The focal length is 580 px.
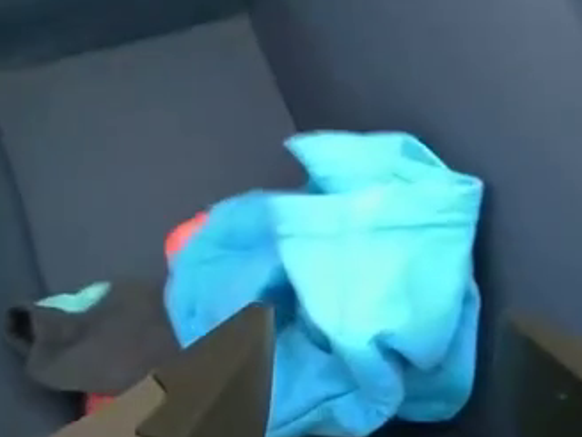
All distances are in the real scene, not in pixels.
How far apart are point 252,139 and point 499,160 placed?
0.217 m

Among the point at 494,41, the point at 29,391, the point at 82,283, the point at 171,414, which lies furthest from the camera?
the point at 82,283

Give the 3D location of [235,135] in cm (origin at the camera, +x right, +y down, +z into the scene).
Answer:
(-3.9, -5.9, 41.9)

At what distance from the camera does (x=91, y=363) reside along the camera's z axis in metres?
0.335

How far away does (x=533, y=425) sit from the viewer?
0.088 m

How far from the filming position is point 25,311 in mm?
333

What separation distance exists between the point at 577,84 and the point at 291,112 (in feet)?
0.833

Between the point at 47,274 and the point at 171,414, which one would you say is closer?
the point at 171,414

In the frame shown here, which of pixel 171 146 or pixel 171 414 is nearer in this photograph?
pixel 171 414

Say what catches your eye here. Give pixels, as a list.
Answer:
- teal garment (343, 327)

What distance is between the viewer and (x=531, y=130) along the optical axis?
0.715 ft

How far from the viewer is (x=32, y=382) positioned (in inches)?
12.74

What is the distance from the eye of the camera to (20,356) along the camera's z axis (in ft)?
1.064

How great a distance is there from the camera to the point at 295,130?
0.425 m

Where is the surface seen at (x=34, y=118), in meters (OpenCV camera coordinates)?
(-0.172, -0.068, 0.405)

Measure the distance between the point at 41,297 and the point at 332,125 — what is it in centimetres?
21.1

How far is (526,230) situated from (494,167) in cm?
3.0

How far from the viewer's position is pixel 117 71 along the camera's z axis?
1.381 ft
